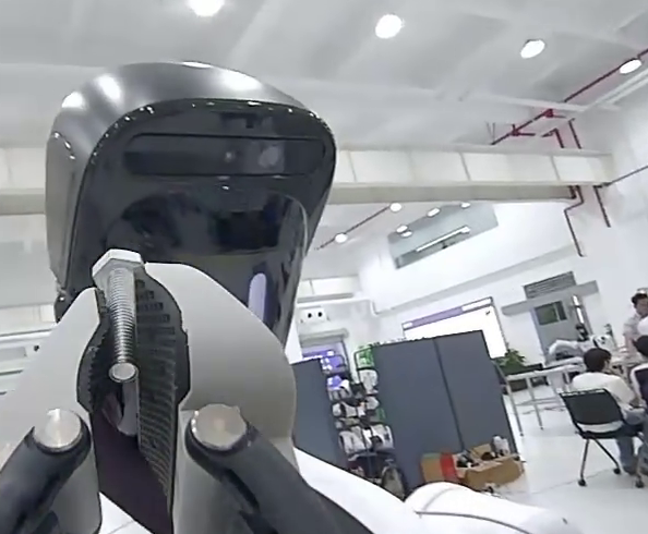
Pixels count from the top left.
Looking through the camera, the point at (348, 46) is about 4.94m away.
Seen from the camera, the point at (578, 288) lies at a depth of 6.94m.
From the point at (388, 129) to the point at (578, 288) it is 2.90m.
From where the picture was taken, the point at (388, 129) is about 6.34m away.
From the viewpoint of this photo, the point at (420, 147) is 6.74m away.
The actual distance between the point at (280, 32) and the point at (420, 147) is close to 2.70m.
The point at (592, 244) has a depth from the camera of 7.11m.
In this image, the depth of the point at (280, 32) is roughly 4.52m.
